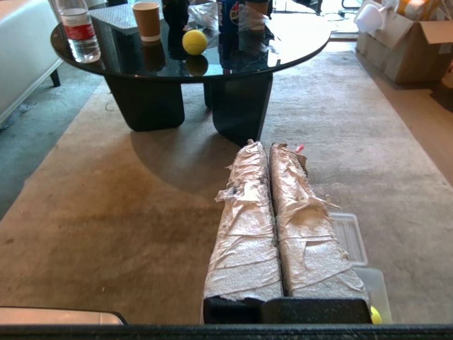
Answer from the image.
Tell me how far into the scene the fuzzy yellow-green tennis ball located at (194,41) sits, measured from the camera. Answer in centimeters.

81.2 centimeters.

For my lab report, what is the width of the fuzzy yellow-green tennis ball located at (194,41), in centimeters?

6.7 centimeters.

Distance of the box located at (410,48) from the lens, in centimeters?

156.7 centimeters.

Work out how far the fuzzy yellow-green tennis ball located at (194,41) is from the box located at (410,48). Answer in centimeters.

130.1 centimeters.

